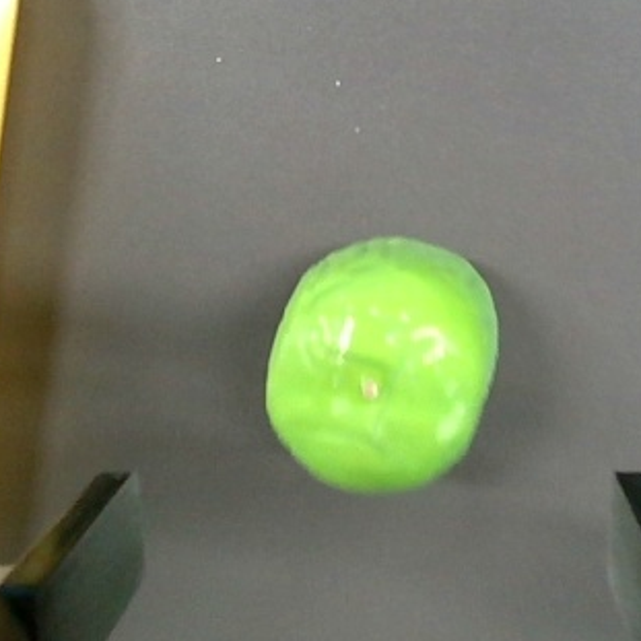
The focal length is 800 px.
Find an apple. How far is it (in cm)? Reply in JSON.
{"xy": [382, 365], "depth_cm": 21.7}
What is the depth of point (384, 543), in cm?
28.8
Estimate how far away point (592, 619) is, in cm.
28.5
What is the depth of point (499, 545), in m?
0.286
